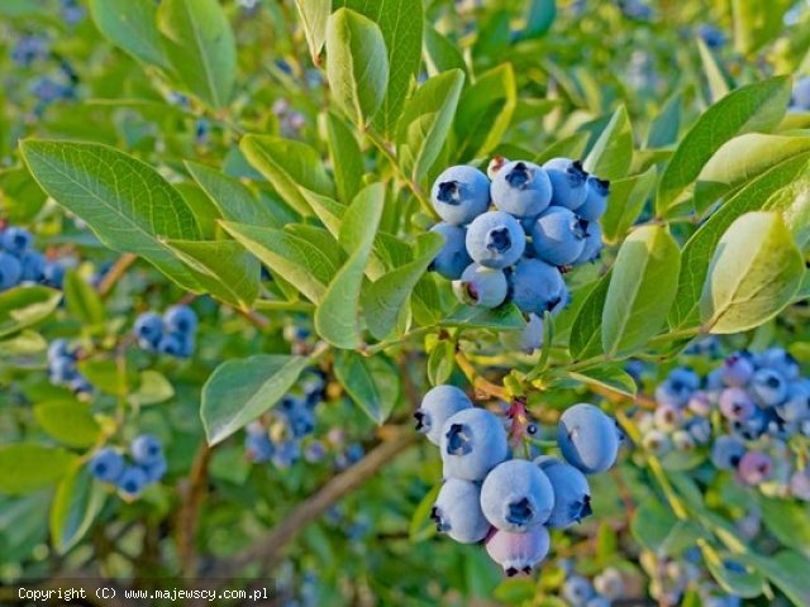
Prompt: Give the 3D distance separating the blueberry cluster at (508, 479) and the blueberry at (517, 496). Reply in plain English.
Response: 0.4 centimeters or so.

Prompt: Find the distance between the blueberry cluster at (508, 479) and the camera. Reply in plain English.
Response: Looks like 27.6 centimeters.

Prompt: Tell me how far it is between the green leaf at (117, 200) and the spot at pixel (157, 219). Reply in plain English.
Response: 1.0 centimeters or so.

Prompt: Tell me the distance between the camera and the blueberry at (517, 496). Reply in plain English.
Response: That's 27.3 centimeters.

